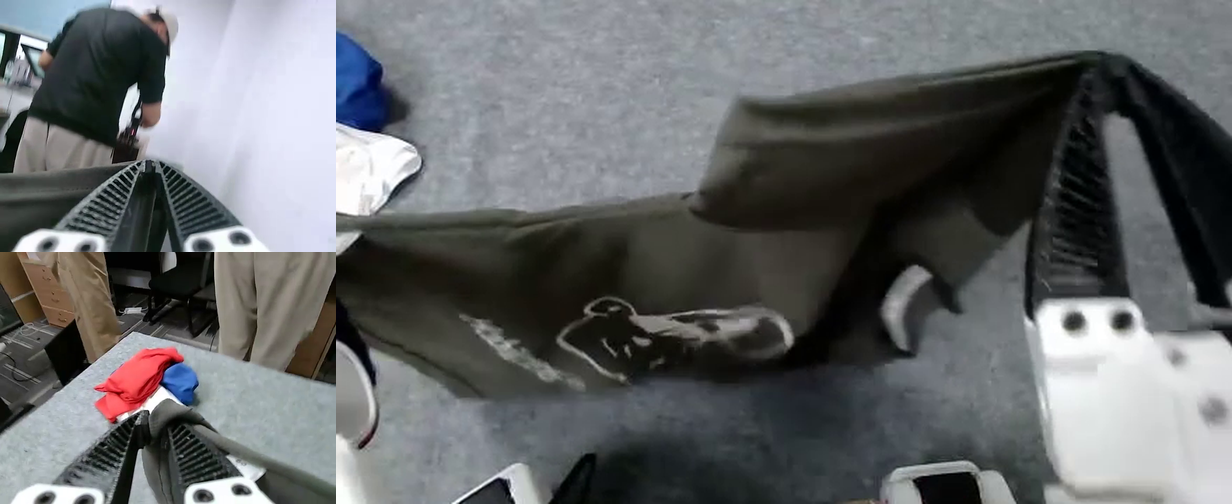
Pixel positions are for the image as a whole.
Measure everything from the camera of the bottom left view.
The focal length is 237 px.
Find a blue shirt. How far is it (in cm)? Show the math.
Pixel: (179, 382)
Endpoints: (167, 368), (193, 391)
Span in the image = √((193 − 167)² + (391 − 368)²) = 35 px
Actual span ≈ 8.0 cm
Depth = focal length × actual span ÷ span in the image = 237 × 8.0 ÷ 35 = 54.2 cm
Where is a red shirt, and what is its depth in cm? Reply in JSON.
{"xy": [136, 380], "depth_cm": 52.9}
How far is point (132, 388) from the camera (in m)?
0.521
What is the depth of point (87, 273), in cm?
119.4
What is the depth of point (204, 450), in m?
0.094
